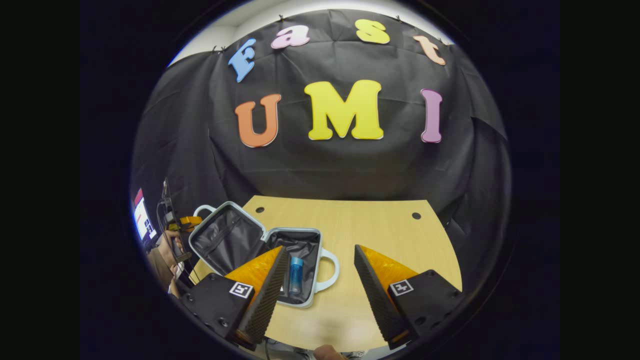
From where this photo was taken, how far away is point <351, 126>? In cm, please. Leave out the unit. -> 68.3
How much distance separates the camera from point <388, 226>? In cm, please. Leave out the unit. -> 67.6
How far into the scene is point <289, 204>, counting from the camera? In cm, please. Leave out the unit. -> 93.6
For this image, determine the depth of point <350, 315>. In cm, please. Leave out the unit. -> 34.6
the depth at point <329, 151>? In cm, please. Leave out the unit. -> 78.7
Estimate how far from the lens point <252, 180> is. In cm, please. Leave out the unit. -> 98.9
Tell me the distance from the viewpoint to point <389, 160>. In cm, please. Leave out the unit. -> 72.5
